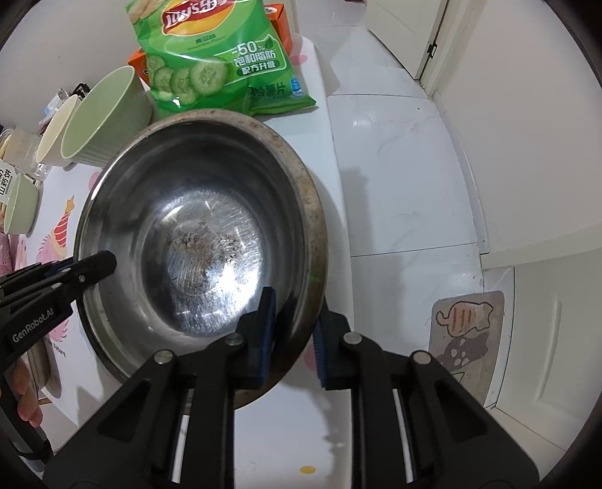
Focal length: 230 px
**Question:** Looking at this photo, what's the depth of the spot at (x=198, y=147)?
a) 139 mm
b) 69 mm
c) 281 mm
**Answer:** a

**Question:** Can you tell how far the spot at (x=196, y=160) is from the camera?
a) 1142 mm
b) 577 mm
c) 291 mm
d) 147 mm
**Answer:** d

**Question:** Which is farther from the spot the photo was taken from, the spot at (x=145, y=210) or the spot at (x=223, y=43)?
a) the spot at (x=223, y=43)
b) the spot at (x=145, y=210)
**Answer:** b

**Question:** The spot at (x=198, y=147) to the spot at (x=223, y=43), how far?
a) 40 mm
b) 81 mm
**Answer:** b

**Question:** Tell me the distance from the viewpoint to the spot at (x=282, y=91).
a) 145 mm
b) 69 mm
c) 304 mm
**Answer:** a

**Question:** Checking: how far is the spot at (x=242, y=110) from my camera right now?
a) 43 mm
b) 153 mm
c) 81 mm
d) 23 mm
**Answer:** b

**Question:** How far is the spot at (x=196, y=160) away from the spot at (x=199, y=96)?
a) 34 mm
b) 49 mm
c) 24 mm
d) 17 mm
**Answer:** b

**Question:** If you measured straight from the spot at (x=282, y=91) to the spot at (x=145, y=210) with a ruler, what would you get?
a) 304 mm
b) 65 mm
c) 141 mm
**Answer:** c

